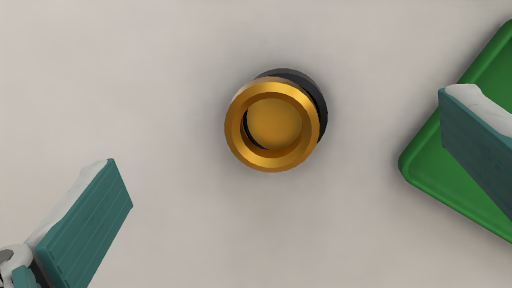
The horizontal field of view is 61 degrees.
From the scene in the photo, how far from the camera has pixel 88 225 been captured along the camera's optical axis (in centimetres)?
15.2

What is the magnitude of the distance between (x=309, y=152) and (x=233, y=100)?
0.153 ft

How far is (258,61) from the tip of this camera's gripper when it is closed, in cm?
8.0

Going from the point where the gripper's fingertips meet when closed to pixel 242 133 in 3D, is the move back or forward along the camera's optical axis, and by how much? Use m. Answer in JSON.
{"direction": "forward", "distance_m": 0.055}

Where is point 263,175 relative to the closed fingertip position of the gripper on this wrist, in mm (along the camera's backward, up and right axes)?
(-86, -14, -3)

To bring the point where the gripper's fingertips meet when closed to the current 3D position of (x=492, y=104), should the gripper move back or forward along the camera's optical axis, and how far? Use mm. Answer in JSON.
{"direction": "back", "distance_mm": 31}

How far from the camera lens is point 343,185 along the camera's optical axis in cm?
25.8

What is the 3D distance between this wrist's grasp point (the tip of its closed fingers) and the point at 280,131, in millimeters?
61

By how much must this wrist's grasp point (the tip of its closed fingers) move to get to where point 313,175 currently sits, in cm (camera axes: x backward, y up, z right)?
(-8.4, -1.3, 2.7)

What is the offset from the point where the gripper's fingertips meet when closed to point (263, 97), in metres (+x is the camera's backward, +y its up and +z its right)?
(-0.040, 0.028, -0.004)

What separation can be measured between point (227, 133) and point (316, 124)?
0.045 m

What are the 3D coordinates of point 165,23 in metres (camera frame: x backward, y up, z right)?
(-0.230, 0.064, -0.048)

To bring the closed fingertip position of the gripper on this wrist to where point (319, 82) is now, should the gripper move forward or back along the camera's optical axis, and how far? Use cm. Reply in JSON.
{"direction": "forward", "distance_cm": 6.4}

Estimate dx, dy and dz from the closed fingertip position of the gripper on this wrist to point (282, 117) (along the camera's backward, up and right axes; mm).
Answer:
(-57, 19, 7)

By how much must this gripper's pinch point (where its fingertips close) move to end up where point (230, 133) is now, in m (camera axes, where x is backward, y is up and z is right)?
(-0.046, 0.010, -0.020)

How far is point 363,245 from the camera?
271 millimetres

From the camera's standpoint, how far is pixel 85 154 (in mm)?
259

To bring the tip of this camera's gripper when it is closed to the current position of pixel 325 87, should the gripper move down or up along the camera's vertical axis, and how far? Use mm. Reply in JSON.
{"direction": "up", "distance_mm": 36}

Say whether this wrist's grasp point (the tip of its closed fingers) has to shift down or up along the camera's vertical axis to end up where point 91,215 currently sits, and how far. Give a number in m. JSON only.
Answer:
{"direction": "down", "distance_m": 0.020}

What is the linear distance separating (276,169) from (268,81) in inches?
1.79
